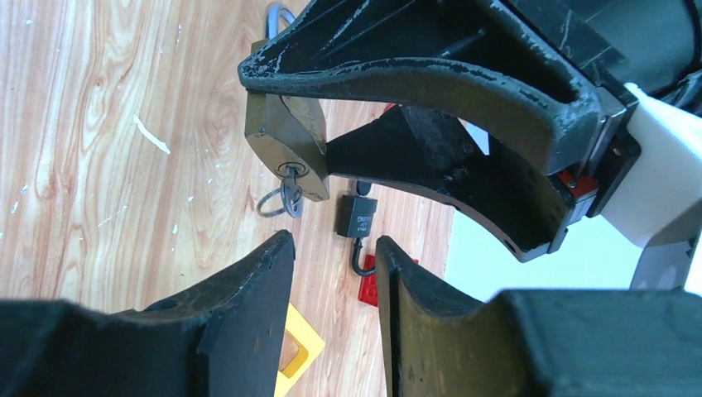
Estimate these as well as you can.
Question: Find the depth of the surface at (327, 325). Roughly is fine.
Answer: 44 cm

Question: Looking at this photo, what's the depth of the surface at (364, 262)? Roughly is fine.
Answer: 48 cm

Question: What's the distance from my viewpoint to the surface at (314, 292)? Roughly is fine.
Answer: 41 cm

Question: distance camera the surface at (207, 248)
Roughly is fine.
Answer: 30 cm

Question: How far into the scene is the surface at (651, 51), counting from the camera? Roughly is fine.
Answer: 11 cm

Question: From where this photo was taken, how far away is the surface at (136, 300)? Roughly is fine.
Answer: 26 cm

